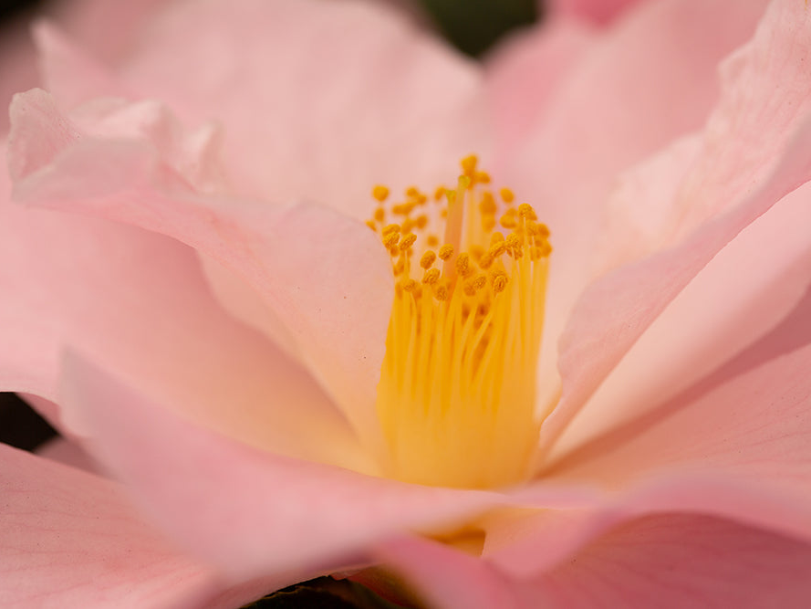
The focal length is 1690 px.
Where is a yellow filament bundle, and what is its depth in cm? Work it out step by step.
Position in the image: (461, 333)
Edges: (461, 487), (466, 158)
Apparent size = √((466 - 461)² + (487 - 158)²) = 329 px
True size ≈ 2.6 cm
Distance = focal length × true size / apparent size = 1690 × 2.6 / 329 = 13.4 cm
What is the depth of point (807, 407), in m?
0.120
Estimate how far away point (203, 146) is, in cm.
13.1
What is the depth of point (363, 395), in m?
0.129
